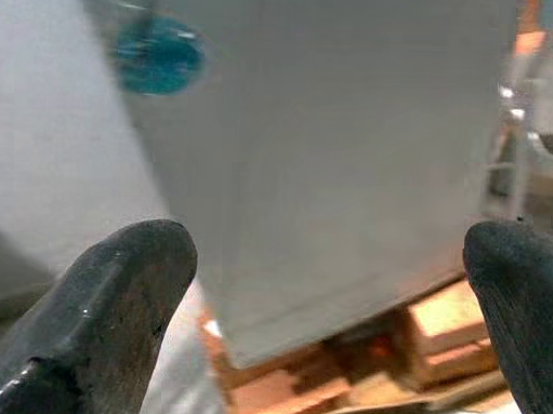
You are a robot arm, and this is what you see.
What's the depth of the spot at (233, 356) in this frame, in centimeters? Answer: ~67.4 centimeters.
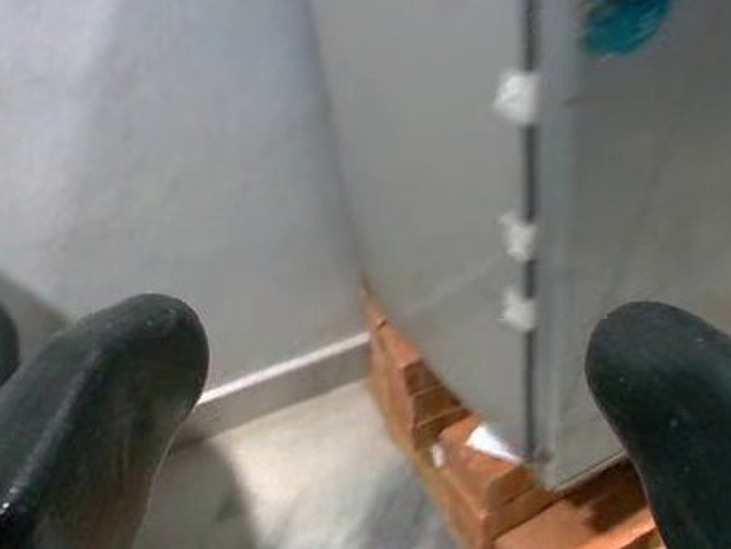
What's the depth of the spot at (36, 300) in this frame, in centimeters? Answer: ~90.6 centimeters.
